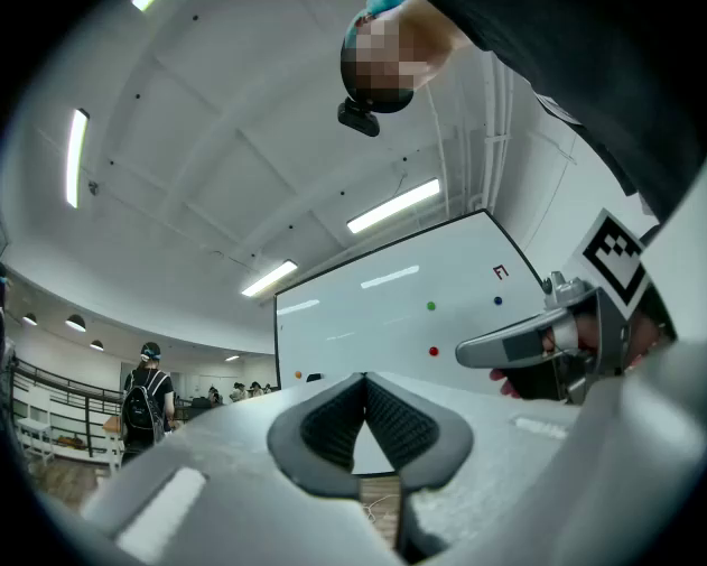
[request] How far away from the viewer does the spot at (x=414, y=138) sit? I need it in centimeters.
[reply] Estimated at 205.2 centimeters.
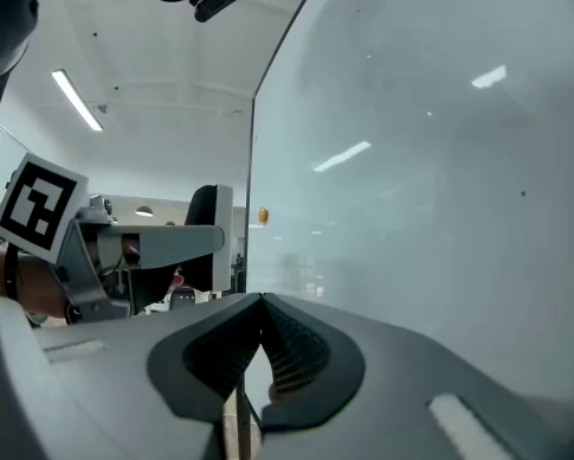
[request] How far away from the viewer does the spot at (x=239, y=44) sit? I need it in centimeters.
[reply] Estimated at 171.7 centimeters.
